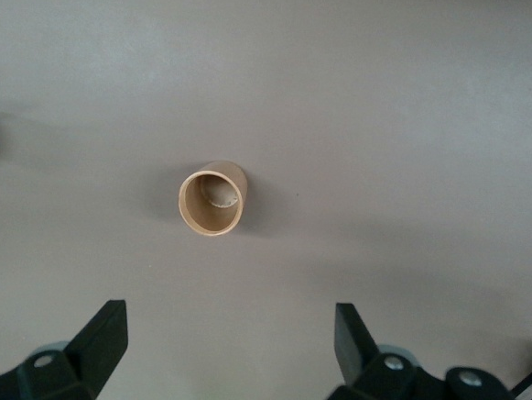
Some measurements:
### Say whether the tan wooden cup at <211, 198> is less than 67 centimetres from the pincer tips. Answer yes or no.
yes

